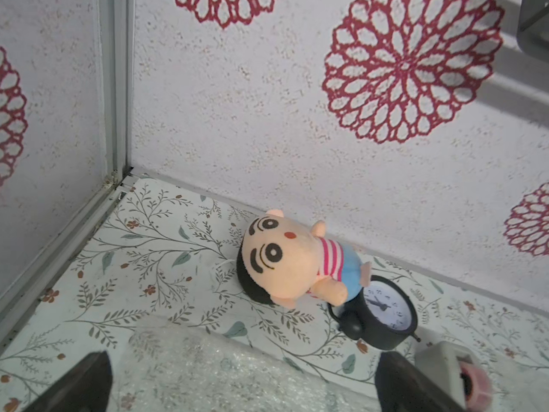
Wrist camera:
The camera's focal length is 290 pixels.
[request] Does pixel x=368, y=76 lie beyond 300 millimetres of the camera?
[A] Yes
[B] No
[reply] [A]
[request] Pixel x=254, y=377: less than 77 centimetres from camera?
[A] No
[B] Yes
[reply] [B]
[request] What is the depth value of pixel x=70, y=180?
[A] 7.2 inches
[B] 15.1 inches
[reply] [B]
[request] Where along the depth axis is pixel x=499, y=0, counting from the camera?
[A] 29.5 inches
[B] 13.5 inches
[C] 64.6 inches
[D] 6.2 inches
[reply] [B]
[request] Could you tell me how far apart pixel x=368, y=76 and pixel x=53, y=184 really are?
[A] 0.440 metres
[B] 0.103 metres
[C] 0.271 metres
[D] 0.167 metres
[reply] [A]
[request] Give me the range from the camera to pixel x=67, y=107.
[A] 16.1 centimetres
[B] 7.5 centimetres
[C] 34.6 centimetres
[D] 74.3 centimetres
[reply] [C]
